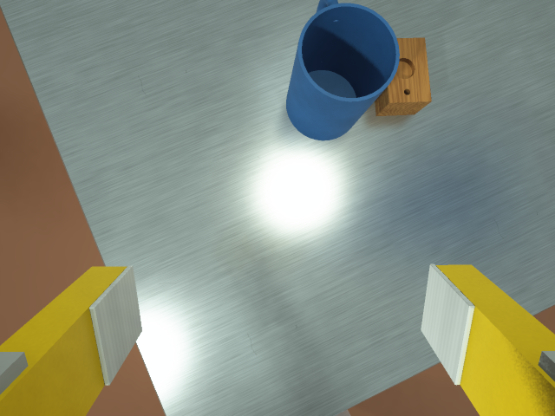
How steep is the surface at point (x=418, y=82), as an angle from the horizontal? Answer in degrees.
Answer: 0
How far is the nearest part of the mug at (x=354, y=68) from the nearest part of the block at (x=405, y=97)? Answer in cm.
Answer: 1.9
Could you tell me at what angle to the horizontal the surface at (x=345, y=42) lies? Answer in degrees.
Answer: 90
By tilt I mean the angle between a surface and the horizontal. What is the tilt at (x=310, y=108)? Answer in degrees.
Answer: 90
